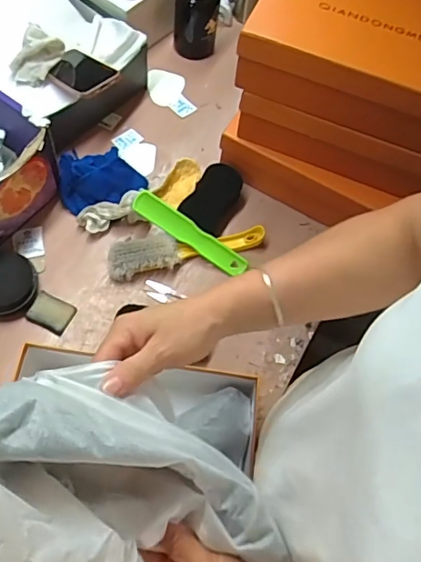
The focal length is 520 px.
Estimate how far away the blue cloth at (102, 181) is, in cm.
81.4
